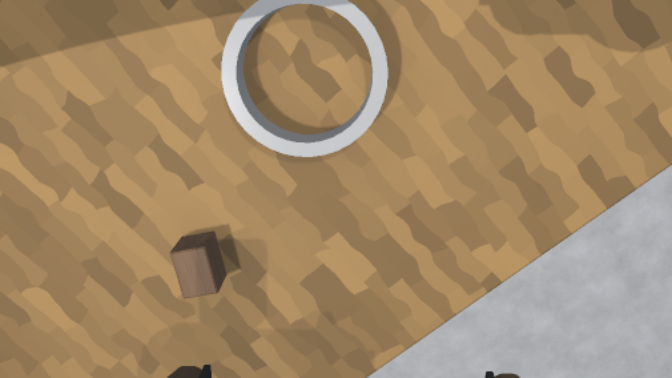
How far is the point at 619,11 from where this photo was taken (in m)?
0.359

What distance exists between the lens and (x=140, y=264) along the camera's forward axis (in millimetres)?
413

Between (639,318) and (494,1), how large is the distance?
3.612ft

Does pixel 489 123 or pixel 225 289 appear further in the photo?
pixel 225 289

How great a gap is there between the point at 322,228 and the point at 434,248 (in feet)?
0.239

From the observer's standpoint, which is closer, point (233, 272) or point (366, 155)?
point (366, 155)

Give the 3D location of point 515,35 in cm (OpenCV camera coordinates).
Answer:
(10.3, -8.8, 36.5)

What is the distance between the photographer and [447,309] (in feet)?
1.363

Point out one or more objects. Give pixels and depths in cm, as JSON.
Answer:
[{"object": "block", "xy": [198, 265], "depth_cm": 38.0}]

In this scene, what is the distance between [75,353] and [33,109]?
16.9 centimetres

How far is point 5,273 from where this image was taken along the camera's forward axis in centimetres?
41.8

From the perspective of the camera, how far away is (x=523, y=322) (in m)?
1.268

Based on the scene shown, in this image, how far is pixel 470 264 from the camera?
40.6cm

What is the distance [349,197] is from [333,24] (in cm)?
10.5

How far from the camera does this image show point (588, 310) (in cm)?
125.6

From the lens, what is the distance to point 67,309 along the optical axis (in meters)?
0.424

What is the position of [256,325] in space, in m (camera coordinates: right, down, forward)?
(-0.054, 0.092, 0.423)
